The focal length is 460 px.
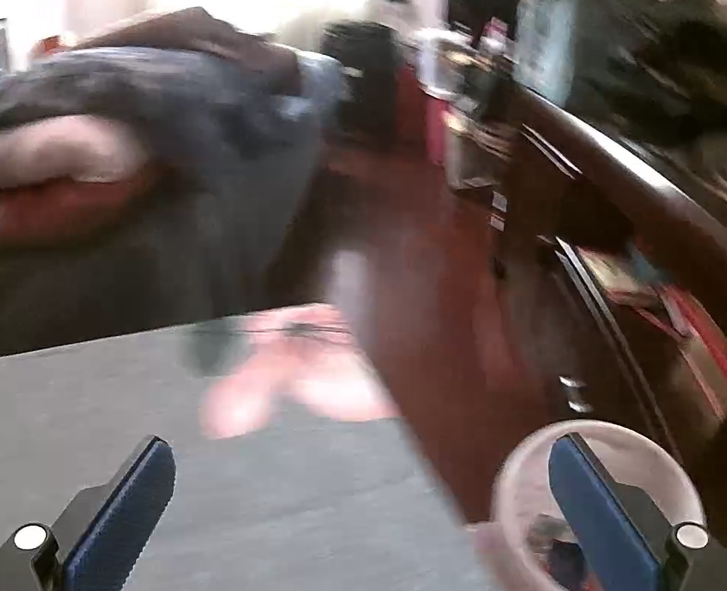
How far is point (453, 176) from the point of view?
7.021ft

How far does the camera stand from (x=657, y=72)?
0.550 metres

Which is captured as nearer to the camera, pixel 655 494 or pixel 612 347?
pixel 655 494

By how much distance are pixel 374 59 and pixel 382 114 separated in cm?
34.8

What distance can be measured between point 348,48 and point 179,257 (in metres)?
2.277

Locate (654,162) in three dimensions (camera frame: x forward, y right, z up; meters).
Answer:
(0.593, 0.452, 0.209)

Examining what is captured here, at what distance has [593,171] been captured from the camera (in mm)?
769

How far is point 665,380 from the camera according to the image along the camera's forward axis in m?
0.586

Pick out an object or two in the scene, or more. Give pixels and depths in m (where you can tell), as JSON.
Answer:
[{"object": "dark dresser", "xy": [704, 257], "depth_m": 0.440}, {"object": "grey table", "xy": [266, 530], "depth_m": 0.250}, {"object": "bin", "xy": [524, 495]}]

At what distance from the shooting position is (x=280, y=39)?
2.637 meters

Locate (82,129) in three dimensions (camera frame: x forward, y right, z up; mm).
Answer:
(451, -335, 201)

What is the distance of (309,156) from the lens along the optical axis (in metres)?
1.574

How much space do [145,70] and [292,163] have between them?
849 millimetres

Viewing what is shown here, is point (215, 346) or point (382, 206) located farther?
point (382, 206)

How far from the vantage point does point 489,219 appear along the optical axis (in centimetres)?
192.8

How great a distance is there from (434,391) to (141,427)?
2.892 ft

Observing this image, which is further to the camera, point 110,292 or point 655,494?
point 110,292

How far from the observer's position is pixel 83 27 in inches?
96.59
